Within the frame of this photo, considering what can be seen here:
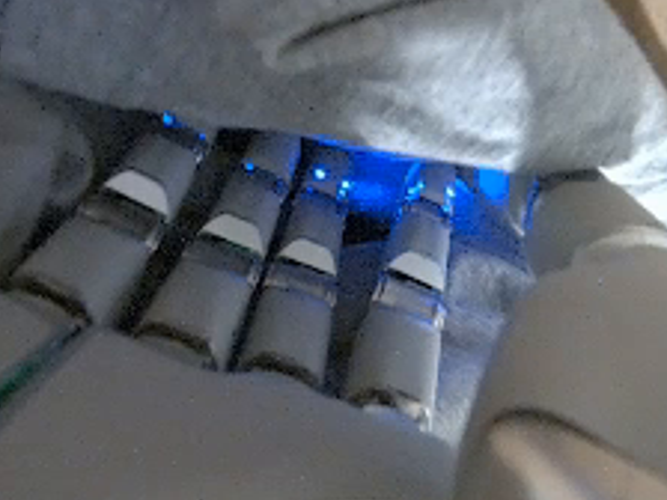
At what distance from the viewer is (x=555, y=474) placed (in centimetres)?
5.0

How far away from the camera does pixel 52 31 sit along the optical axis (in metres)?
0.09

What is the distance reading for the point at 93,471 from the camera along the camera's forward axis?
63 millimetres

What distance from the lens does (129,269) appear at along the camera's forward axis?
0.317 ft

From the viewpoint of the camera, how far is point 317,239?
121 millimetres

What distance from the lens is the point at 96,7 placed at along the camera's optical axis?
8.8cm

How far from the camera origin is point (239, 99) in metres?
0.09

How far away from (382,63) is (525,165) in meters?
0.04

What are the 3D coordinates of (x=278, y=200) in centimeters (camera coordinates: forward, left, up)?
(12.4, 1.0, 0.9)

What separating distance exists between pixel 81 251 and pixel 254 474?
0.04 metres

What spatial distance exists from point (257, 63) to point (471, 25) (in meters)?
0.03

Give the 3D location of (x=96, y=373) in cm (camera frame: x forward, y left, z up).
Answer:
(7.1, 2.5, -1.2)

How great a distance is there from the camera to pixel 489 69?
3.50 inches

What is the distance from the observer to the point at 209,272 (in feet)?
0.34

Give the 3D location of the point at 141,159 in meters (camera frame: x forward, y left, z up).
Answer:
(0.109, 0.032, 0.014)
